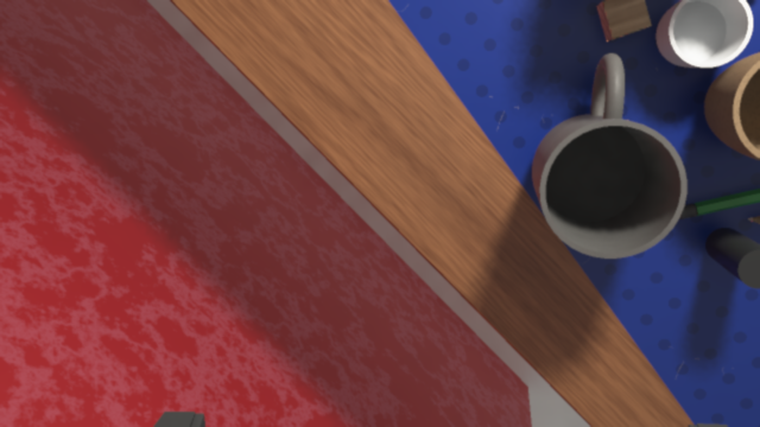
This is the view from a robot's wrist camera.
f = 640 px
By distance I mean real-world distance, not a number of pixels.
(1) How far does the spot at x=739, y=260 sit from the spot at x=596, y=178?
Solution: 10.0 cm.
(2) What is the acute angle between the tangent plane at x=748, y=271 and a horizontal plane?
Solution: 0 degrees.
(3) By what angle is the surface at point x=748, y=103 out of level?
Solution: 0 degrees.
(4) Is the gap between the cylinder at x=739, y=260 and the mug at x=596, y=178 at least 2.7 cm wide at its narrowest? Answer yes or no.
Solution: Yes.
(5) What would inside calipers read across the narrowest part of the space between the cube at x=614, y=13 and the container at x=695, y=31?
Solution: 0.7 cm.
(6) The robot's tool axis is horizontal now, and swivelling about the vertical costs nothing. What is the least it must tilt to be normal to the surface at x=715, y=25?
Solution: 90 degrees.
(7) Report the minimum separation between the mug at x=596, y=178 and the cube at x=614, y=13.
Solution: 1.8 cm.
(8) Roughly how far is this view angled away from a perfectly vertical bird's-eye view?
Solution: 15 degrees.
